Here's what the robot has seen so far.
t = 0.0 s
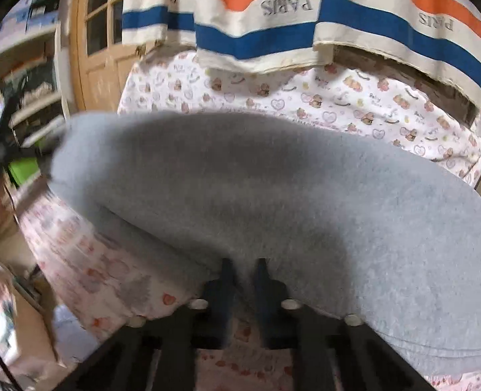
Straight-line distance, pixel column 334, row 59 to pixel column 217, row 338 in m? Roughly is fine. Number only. 0.52
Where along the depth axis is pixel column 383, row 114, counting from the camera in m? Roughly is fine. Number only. 0.37
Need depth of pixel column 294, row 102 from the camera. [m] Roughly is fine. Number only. 0.46
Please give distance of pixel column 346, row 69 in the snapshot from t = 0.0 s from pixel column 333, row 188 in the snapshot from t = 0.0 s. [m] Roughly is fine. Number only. 0.39
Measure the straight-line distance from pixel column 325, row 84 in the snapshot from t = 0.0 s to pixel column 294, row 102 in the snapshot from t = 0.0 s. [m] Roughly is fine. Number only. 0.09
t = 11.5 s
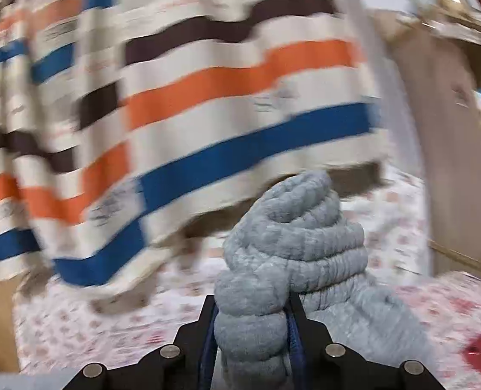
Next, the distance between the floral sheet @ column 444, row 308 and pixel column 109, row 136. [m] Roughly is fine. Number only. 0.65
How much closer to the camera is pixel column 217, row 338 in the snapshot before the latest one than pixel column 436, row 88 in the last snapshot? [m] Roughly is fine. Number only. 0.32
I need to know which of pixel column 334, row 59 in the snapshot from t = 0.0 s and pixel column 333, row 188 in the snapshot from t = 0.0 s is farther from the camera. pixel column 334, row 59 in the snapshot from t = 0.0 s
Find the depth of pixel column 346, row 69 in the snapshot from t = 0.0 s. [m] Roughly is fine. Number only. 0.35
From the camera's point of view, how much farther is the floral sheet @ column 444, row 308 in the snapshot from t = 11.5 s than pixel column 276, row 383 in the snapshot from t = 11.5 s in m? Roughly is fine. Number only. 0.19
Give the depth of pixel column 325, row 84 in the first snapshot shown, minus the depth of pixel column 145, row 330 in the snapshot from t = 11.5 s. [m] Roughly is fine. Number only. -0.07
